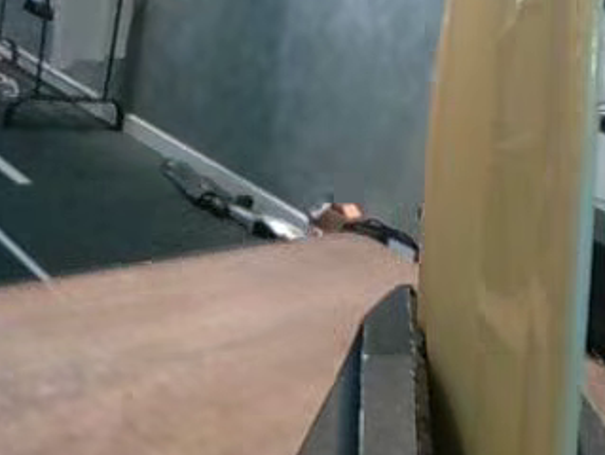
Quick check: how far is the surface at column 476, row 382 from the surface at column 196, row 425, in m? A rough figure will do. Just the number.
0.40
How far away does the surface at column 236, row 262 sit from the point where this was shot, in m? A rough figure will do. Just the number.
0.68
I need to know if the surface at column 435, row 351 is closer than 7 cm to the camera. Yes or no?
no
